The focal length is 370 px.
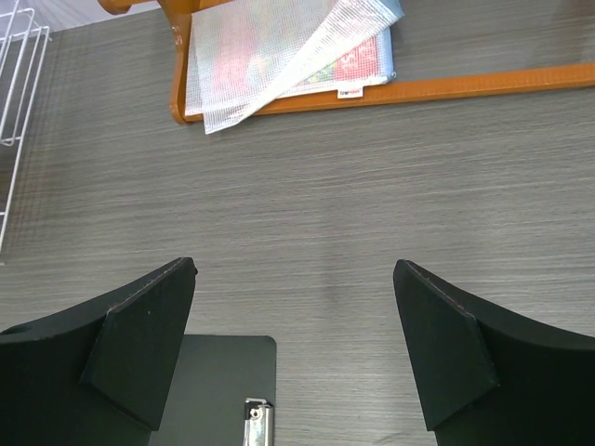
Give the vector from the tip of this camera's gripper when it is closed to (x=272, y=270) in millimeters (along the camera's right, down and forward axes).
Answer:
(-25, 33, 235)

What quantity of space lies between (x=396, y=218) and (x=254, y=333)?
0.608ft

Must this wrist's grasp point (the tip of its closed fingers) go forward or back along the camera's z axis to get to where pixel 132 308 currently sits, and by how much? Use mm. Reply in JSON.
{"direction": "back", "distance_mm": 55}

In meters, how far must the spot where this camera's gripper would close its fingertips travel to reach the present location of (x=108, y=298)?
0.07

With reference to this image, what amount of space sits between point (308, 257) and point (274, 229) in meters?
0.05

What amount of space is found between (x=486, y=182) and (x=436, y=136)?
69 millimetres

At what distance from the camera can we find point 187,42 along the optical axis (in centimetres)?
44.3

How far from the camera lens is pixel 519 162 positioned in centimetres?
35.2

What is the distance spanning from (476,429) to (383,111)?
36.3 cm

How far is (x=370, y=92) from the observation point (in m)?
0.38

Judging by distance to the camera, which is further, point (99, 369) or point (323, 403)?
point (323, 403)

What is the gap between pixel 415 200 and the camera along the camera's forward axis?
14.45 inches

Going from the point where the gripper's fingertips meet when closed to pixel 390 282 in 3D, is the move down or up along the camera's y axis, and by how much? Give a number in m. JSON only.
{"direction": "down", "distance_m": 0.040}

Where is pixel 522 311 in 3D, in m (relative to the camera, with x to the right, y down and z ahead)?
(0.197, 0.079, 0.319)

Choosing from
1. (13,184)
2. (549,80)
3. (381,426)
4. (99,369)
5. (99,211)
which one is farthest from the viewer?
(13,184)

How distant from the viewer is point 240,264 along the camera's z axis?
395mm

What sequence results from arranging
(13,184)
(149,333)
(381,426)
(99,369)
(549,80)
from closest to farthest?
(99,369) → (149,333) → (381,426) → (549,80) → (13,184)

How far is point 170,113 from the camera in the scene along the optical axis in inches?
18.62

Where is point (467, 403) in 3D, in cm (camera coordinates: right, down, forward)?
(4.0, 4.3, 8.6)

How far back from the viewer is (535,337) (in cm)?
7.0

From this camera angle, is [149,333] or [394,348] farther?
[394,348]

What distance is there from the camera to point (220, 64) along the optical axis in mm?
425

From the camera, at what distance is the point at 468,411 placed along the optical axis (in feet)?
0.28

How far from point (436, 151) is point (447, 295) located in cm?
30.5

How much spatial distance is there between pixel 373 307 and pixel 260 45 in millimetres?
315

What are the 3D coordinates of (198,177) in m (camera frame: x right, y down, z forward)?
(-0.121, -0.055, 0.437)
